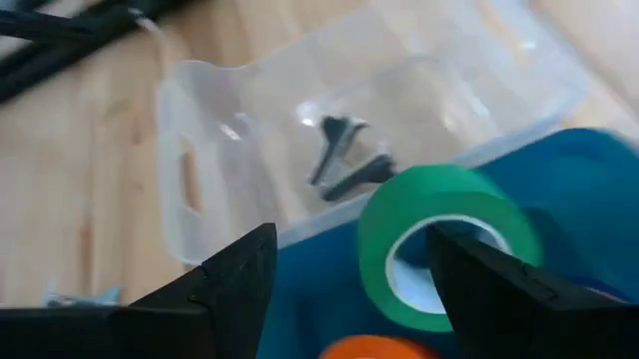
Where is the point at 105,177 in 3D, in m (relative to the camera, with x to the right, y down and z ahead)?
(-0.217, -0.002, 0.314)

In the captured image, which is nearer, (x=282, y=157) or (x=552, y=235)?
(x=552, y=235)

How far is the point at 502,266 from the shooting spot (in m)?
0.07

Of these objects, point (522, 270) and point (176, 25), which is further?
point (176, 25)

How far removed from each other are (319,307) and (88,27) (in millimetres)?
454

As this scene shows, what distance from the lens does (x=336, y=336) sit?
188 mm

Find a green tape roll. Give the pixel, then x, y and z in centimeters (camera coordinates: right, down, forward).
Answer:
(439, 191), at (3.6, 0.4, 10.1)

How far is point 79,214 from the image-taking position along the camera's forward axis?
0.997ft

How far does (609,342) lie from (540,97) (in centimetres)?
20.7

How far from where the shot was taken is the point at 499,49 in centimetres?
23.3

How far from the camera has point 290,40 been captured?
0.31 metres

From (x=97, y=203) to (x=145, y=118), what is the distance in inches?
3.78

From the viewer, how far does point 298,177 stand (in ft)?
0.80

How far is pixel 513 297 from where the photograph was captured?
6.4cm

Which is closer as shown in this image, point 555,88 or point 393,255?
point 393,255

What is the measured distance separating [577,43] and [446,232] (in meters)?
0.21

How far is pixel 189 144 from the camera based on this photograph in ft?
0.97

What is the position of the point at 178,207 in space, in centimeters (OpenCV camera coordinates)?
(-7.7, 1.5, 16.6)
